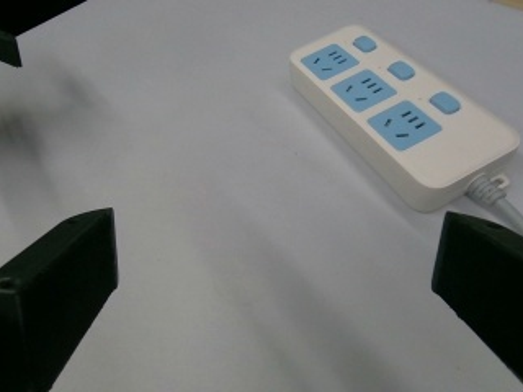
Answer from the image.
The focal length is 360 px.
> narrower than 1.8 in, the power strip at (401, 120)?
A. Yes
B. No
B
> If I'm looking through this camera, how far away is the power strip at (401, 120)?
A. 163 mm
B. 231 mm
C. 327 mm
B
